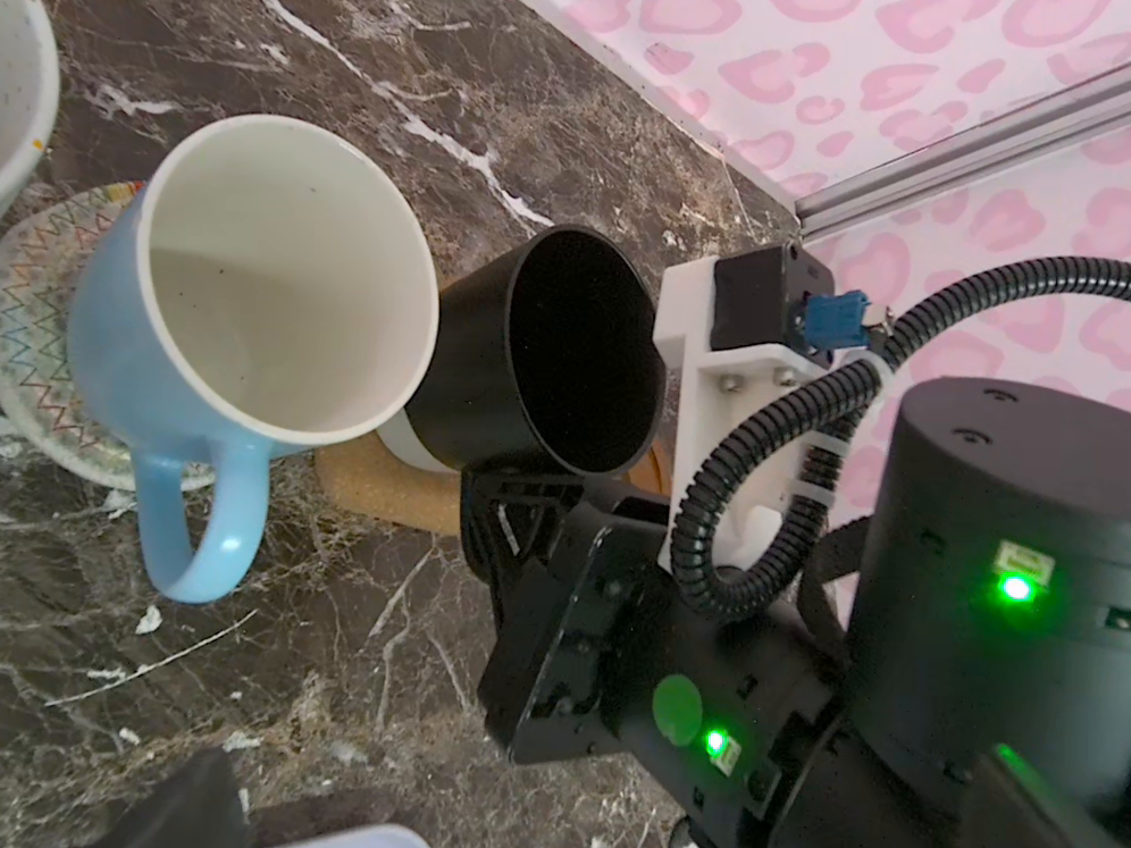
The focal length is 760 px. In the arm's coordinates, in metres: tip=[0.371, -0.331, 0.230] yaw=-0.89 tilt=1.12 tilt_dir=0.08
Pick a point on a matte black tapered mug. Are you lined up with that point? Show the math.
Matte black tapered mug: at (500, 422)
Spot straight below the gripper: (32, 735)
Gap right in the picture ~ 0.093 m
Gap up in the picture ~ 0.091 m
Picture right, in the arm's axes = (cos(yaw), sin(yaw)) = (cos(-0.89), sin(-0.89)) = (0.629, -0.777)
Picture up, in the arm's axes = (-sin(yaw), cos(yaw)) = (0.777, 0.629)
Move = gap right * picture right + gap up * picture up = 0.093 * (0.629, -0.777) + 0.091 * (0.777, 0.629) = (0.129, -0.015) m
Goal = tip + move = (0.371, -0.331) + (0.129, -0.015) = (0.500, -0.346) m
Length of the move = sqrt(0.129**2 + (-0.015)**2) = 0.130 m
Lined up (within 0.02 m)? 0.130 >= 0.02, so no
